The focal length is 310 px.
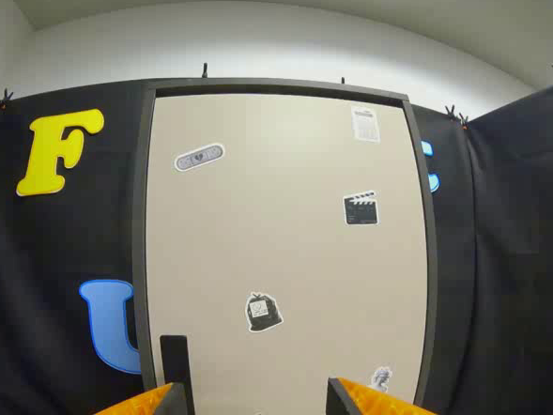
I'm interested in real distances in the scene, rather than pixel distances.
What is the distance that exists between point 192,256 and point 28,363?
2.597 feet

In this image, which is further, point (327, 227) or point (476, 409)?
point (476, 409)

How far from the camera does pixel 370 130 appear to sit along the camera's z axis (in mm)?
408

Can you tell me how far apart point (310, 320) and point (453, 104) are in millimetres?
1419

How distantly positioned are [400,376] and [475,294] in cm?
94.3

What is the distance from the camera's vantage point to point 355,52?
117.8 cm

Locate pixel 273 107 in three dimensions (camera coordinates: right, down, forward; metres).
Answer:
(-0.002, -0.156, 0.398)

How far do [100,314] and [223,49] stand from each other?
44.01 inches

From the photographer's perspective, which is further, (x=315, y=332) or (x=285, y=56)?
(x=285, y=56)

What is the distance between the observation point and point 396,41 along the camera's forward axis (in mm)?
1268

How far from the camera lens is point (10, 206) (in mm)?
683

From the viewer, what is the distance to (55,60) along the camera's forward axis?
0.89 m

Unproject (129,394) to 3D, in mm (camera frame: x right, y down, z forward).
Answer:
(-403, 575, 621)

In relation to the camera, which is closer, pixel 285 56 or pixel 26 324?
pixel 26 324

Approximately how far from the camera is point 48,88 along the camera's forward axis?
85.5 centimetres

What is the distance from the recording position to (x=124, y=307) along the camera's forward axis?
0.68 metres

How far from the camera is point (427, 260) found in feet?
1.22
